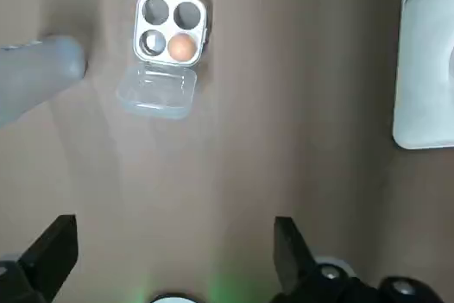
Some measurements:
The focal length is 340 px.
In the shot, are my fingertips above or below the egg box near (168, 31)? below
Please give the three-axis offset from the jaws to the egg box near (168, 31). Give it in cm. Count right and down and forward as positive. (-3.8, -12.6, +35.7)
